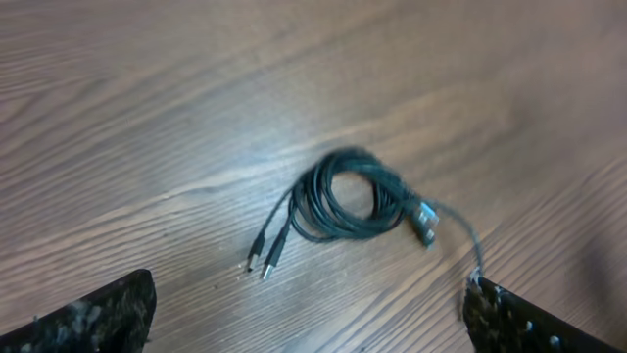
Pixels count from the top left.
coil pixel: x=349, y=194
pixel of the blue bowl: Not in view.
the spot at pixel x=581, y=120 z-depth: 418 mm.
